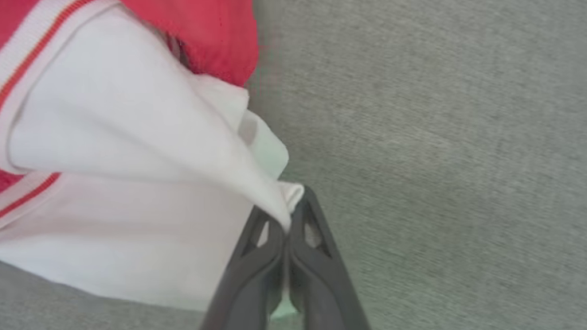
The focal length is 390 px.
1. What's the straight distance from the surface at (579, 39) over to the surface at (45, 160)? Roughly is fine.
22 cm.
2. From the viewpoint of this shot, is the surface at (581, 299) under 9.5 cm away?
No.
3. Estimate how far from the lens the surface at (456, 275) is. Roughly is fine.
17 cm.
